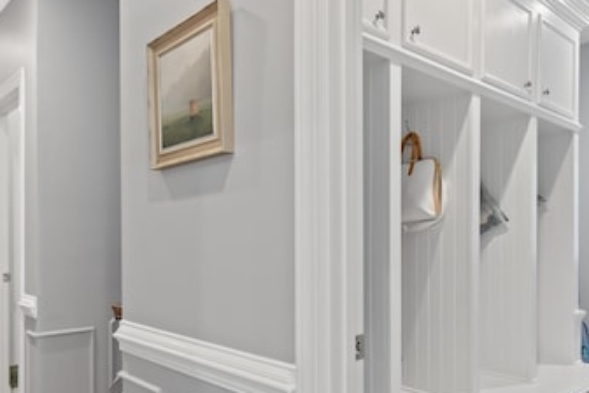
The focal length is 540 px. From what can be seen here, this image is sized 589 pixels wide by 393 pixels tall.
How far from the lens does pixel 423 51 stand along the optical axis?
2043mm

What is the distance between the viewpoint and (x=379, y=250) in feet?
6.25

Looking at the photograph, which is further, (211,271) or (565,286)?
(565,286)

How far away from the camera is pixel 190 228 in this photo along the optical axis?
162 cm

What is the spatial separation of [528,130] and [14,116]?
312 cm

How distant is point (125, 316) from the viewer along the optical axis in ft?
6.24

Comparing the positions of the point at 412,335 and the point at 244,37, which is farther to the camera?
the point at 412,335

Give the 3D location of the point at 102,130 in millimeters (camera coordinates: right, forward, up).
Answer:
(-1092, 3056, 364)

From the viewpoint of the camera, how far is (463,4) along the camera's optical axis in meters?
2.30

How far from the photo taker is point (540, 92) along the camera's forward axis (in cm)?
278

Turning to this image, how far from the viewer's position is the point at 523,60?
8.74 ft

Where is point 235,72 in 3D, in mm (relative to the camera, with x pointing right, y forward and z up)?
(-162, 1490, 330)

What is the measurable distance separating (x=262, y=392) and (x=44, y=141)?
2103 mm

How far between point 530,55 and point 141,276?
2.11 metres

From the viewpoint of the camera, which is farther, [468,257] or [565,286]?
[565,286]

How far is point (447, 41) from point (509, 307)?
1.32m

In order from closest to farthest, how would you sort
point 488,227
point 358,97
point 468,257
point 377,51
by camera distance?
point 358,97, point 377,51, point 468,257, point 488,227

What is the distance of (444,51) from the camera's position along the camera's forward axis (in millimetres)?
2156

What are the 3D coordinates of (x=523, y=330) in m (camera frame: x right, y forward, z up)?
(1.10, 2.59, -0.65)

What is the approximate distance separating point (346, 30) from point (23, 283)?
248 centimetres

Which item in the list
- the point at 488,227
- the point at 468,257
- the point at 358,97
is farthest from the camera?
the point at 488,227

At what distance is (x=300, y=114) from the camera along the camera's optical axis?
1.28 meters

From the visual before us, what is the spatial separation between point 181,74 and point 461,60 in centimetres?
118
